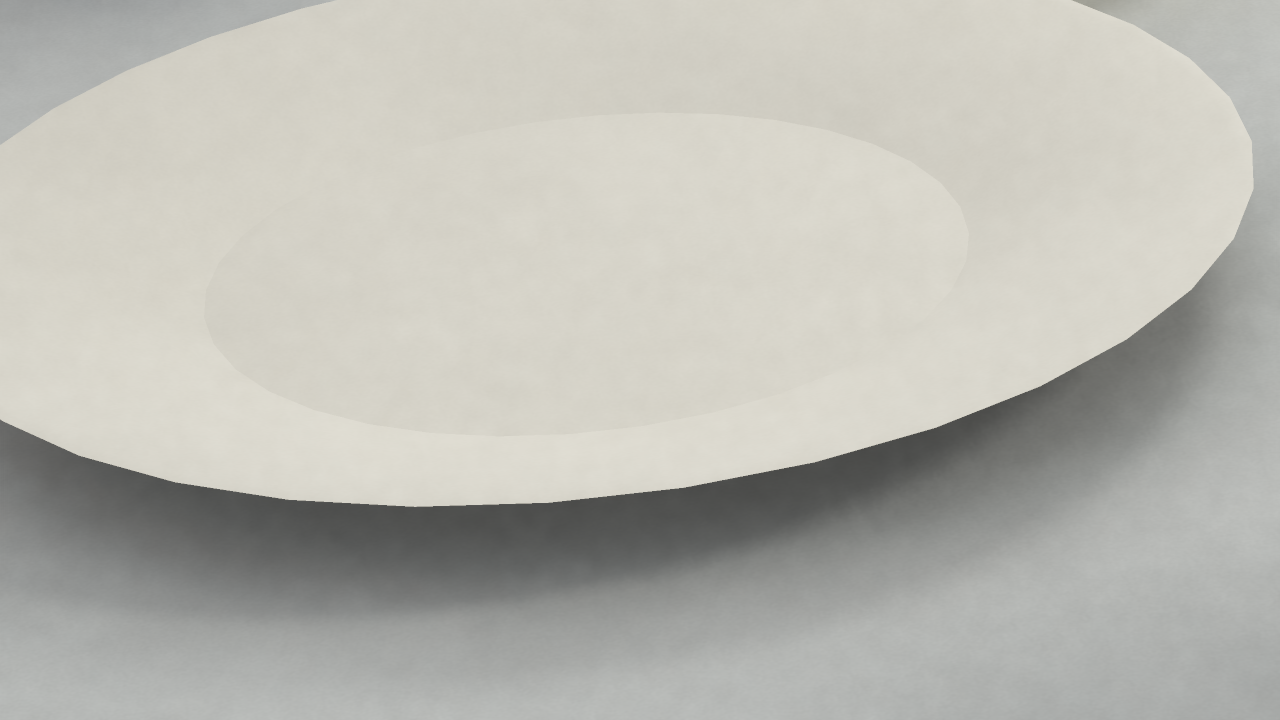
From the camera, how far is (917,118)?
33.38 inches

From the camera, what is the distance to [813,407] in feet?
2.393

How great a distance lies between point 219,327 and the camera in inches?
31.36

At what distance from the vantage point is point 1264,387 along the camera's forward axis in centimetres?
74.4

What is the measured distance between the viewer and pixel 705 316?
78.1 centimetres

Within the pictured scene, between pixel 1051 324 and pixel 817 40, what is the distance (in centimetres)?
15.3

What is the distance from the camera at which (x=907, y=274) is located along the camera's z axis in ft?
2.590

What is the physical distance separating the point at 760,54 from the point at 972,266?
108 mm

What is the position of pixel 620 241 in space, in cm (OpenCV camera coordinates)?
(-0.4, -2.2, 81.5)

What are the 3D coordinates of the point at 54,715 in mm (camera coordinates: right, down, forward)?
(-93, 56, 679)

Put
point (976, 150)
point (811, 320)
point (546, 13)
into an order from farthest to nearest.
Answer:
point (546, 13)
point (976, 150)
point (811, 320)

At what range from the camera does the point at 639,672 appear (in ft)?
2.212

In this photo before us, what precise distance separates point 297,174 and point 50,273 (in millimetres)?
69

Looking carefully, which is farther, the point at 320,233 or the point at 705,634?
the point at 320,233

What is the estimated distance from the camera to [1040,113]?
833mm

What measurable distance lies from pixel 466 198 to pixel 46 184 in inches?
3.22

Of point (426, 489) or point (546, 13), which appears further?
point (546, 13)
